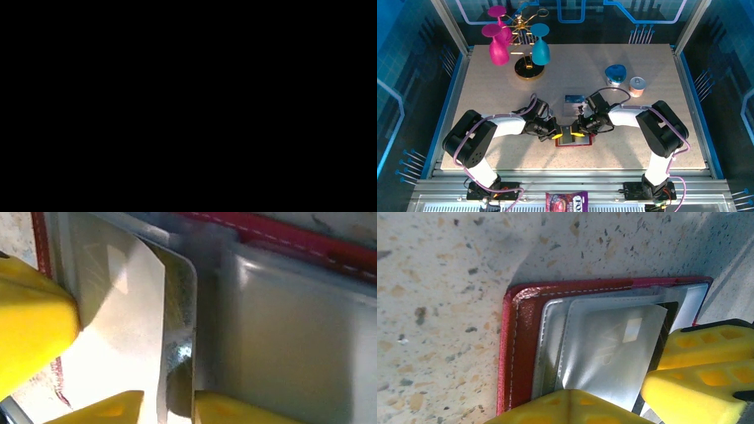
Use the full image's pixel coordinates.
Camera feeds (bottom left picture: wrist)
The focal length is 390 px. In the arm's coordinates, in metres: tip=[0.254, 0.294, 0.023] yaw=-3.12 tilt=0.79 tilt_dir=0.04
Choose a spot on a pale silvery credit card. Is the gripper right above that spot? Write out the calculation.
Pale silvery credit card: pixel (130, 311)
Spot straight below the gripper: (182, 398)
Error right in the picture: about -0.021 m
Error up in the picture: about 0.015 m
Picture right, in the arm's axes = (cos(yaw), sin(yaw)) = (cos(-3.12), sin(-3.12)) = (-1.000, -0.022)
Picture up, in the arm's axes = (-sin(yaw), cos(yaw)) = (0.022, -1.000)
Move = error right * picture right + error up * picture up = -0.021 * (-1.000, -0.022) + 0.015 * (0.022, -1.000) = (0.021, -0.015) m
Target = tip + move = (0.254, 0.294) + (0.021, -0.015) = (0.275, 0.279) m
Distance to move = sqrt(0.021^2 + (-0.015)^2) = 0.026 m
Lined up (within 0.02 m)? 0.026 >= 0.02, so no
